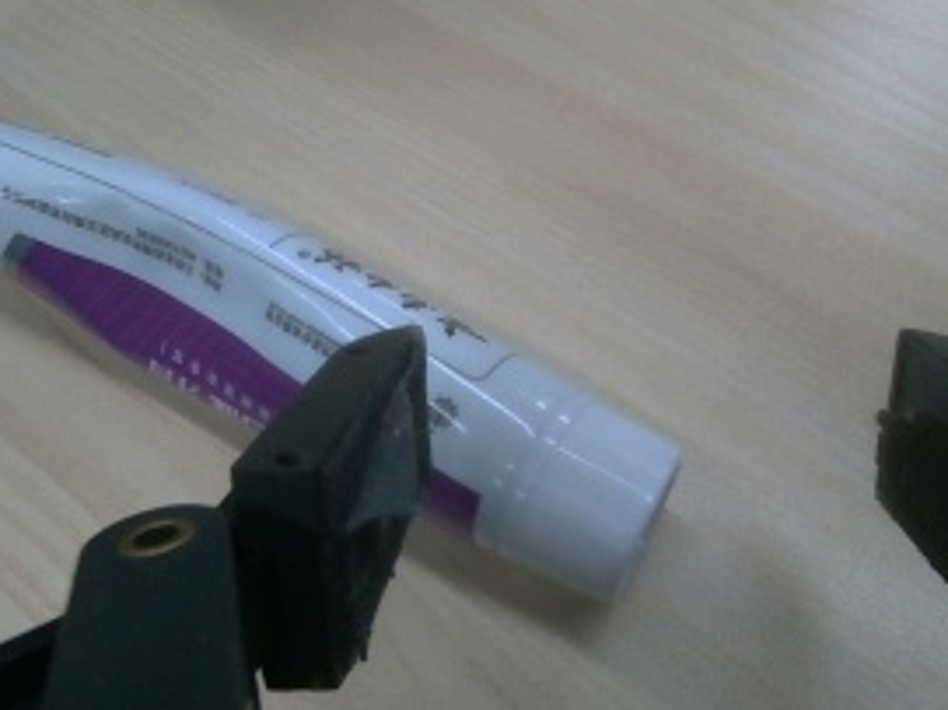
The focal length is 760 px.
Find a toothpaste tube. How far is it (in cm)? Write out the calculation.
Location: (225, 299)
Endpoints: (204, 401), (293, 230)
Size in pixels = sqrt((293 - 204)**2 + (401 - 230)**2) = 193 px
Real size ~ 3.4 cm
Distance from the camera = focal length * real size / size in pixels = 760 * 3.4 / 193 = 13.4 cm
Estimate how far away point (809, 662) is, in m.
0.124
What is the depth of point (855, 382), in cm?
14.9
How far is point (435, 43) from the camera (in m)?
0.199
